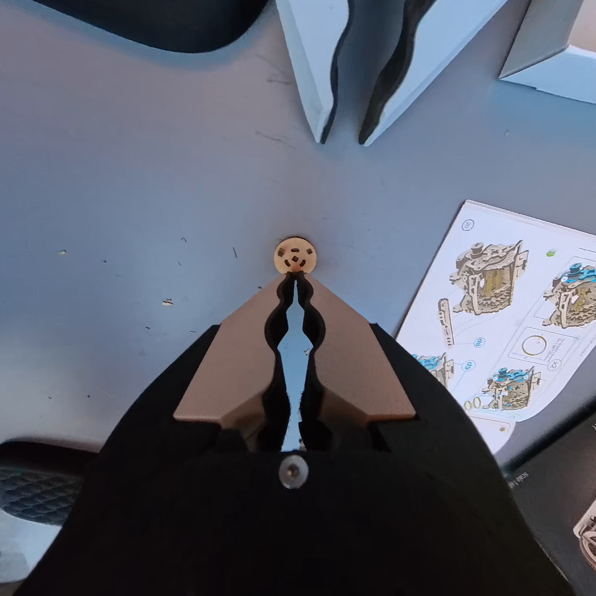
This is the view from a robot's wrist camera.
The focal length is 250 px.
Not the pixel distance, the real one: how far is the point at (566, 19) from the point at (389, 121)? 60 mm
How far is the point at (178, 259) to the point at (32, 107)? 93 mm
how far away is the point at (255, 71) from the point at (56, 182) 120 mm
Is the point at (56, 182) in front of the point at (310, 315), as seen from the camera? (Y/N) N
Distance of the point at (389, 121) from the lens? 106 mm
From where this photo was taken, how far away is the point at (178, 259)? 155 mm
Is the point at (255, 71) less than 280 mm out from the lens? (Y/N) Y
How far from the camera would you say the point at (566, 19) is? 85 mm
